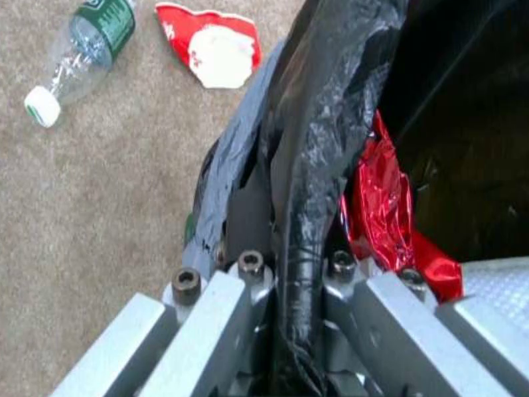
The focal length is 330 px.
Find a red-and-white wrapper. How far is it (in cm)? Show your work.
Pixel: (216, 43)
Edges: (199, 79), (212, 11)
Apparent size = √((212 − 199)² + (79 − 11)²) = 69 px
Actual size ≈ 10.3 cm
Depth = focal length × actual size / apparent size = 330 × 10.3 / 69 = 49.3 cm
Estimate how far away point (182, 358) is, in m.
0.07
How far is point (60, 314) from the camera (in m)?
0.34
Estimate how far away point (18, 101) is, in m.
0.37
